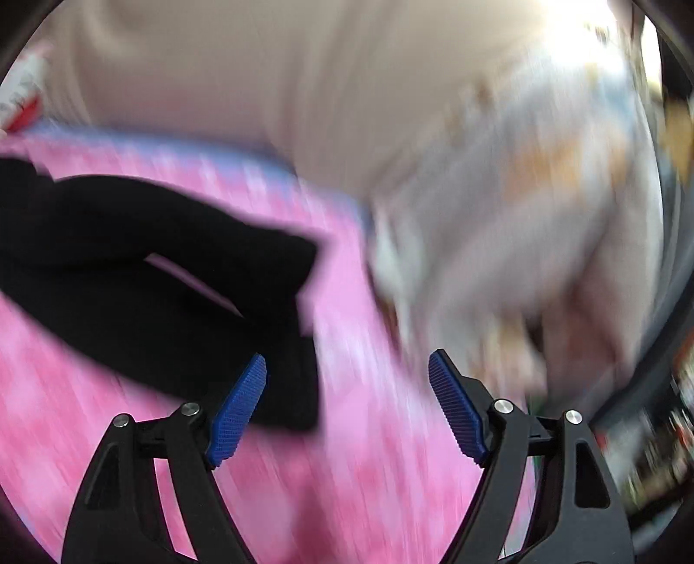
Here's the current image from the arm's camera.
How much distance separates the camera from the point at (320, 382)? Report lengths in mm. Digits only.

180

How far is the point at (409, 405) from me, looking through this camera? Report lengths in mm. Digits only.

197

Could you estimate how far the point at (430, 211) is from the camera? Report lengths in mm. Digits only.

297

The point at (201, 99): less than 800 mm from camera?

Yes

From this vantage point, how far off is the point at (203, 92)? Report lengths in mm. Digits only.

337

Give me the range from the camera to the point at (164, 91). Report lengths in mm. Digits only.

318

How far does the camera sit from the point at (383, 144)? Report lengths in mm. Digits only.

397

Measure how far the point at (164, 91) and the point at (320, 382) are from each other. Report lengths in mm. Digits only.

562

